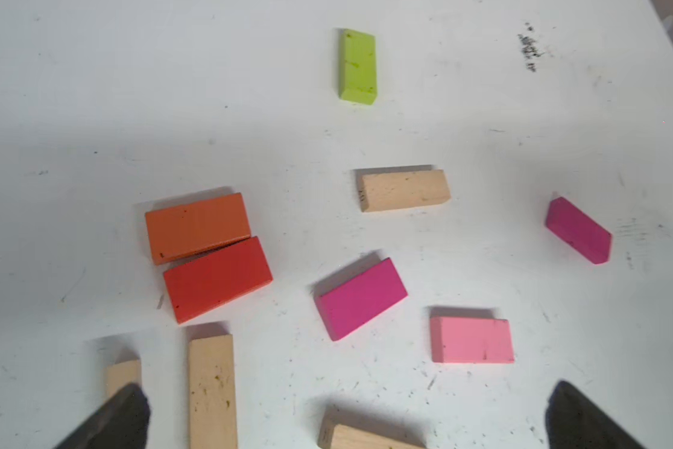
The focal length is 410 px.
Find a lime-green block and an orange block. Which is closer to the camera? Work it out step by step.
Lime-green block: pixel (356, 76), depth ≈ 34.4 cm
Orange block: pixel (196, 227), depth ≈ 25.8 cm
Compare the depths: 25.8 < 34.4
Closer to the camera: orange block
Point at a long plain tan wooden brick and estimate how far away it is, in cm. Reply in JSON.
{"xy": [404, 189], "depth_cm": 32.1}
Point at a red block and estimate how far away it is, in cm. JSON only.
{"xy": [211, 280], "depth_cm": 25.0}
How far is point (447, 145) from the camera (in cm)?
37.1
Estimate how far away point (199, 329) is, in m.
0.251
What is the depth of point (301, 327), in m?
0.271
